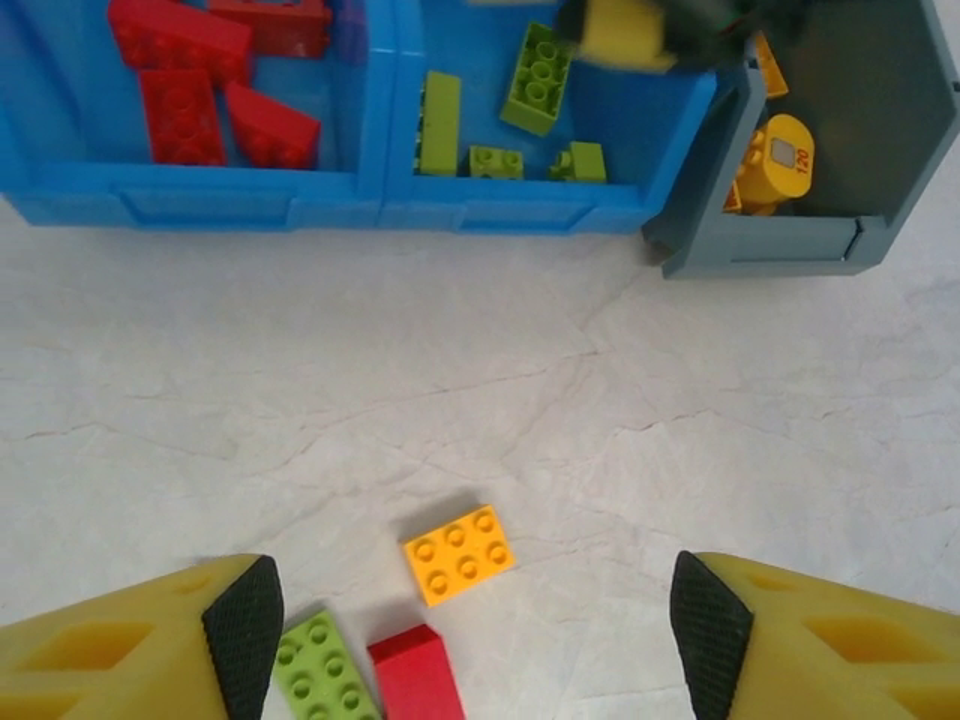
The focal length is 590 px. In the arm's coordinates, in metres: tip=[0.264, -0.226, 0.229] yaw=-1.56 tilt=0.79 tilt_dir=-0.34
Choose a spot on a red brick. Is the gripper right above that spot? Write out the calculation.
Red brick: pixel (413, 675)
Going straight down, the gripper lands at: (332, 549)
Error right in the image: about 0.033 m
Error up in the image: about -0.052 m
Image right, in the arm's axes = (cos(yaw), sin(yaw)) = (cos(-1.56), sin(-1.56)) = (0.011, -1.000)
Image up, in the arm's axes = (-sin(yaw), cos(yaw)) = (1.000, 0.011)
Move = error right * image right + error up * image up = 0.033 * (0.011, -1.000) + (-0.052) * (1.000, 0.011) = (-0.052, -0.034) m
Goal = tip + move = (0.264, -0.226) + (-0.052, -0.034) = (0.212, -0.260) m
Distance to move = sqrt((-0.052)^2 + (-0.034)^2) = 0.062 m
Lined up (within 0.02 m)? 0.062 >= 0.02, so no
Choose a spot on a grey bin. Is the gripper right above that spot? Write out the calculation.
Grey bin: pixel (765, 248)
Going straight down, the gripper lands at: (332, 549)
Error right in the image: about 0.232 m
Error up in the image: about 0.165 m
Image right, in the arm's axes = (cos(yaw), sin(yaw)) = (cos(-1.56), sin(-1.56)) = (0.011, -1.000)
Image up, in the arm's axes = (-sin(yaw), cos(yaw)) = (1.000, 0.011)
Move = error right * image right + error up * image up = 0.232 * (0.011, -1.000) + 0.165 * (1.000, 0.011) = (0.168, -0.230) m
Goal = tip + move = (0.264, -0.226) + (0.168, -0.230) = (0.432, -0.456) m
Distance to move = sqrt(0.168^2 + (-0.230)^2) = 0.285 m
Lined up (within 0.02 m)? 0.285 >= 0.02, so no
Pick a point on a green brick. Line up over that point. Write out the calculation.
Green brick: pixel (323, 668)
Going straight down, the gripper lands at: (332, 549)
Error right in the image: about -0.003 m
Error up in the image: about -0.051 m
Image right, in the arm's axes = (cos(yaw), sin(yaw)) = (cos(-1.56), sin(-1.56)) = (0.011, -1.000)
Image up, in the arm's axes = (-sin(yaw), cos(yaw)) = (1.000, 0.011)
Move = error right * image right + error up * image up = -0.003 * (0.011, -1.000) + (-0.051) * (1.000, 0.011) = (-0.051, 0.002) m
Goal = tip + move = (0.264, -0.226) + (-0.051, 0.002) = (0.213, -0.224) m
Distance to move = sqrt((-0.051)^2 + 0.002^2) = 0.051 m
Lined up to begin with (within 0.02 m)? 0.051 >= 0.02, so no
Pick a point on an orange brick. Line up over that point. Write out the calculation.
Orange brick: pixel (459, 554)
Going straight down, the gripper lands at: (332, 549)
Error right in the image: about 0.058 m
Error up in the image: about -0.003 m
Image right, in the arm's axes = (cos(yaw), sin(yaw)) = (cos(-1.56), sin(-1.56)) = (0.011, -1.000)
Image up, in the arm's axes = (-sin(yaw), cos(yaw)) = (1.000, 0.011)
Move = error right * image right + error up * image up = 0.058 * (0.011, -1.000) + (-0.003) * (1.000, 0.011) = (-0.002, -0.058) m
Goal = tip + move = (0.264, -0.226) + (-0.002, -0.058) = (0.262, -0.284) m
Distance to move = sqrt((-0.002)^2 + (-0.058)^2) = 0.058 m
Lined up to begin with (within 0.02 m)? 0.058 >= 0.02, so no
